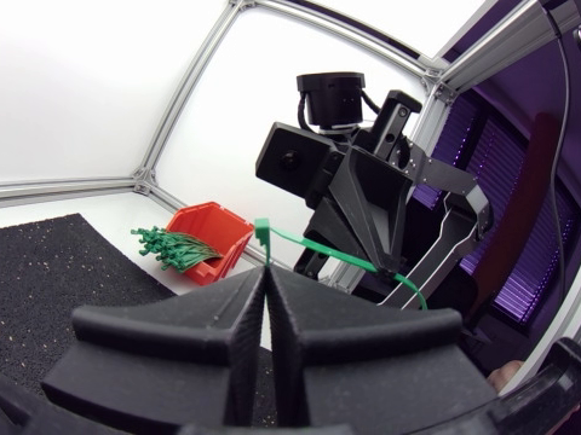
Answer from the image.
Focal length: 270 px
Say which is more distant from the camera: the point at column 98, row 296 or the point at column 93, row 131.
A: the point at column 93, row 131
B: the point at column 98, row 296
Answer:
A
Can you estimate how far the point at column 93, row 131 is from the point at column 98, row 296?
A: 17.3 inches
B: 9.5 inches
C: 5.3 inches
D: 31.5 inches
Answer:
A
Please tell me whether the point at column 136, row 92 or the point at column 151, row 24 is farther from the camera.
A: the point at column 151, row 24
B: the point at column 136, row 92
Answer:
B
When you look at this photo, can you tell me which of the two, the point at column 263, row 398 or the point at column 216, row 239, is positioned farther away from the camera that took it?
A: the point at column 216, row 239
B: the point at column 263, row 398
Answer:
A
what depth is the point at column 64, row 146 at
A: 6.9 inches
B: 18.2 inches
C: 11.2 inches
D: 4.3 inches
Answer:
B
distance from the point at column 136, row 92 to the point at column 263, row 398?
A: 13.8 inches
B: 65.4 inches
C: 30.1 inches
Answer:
C
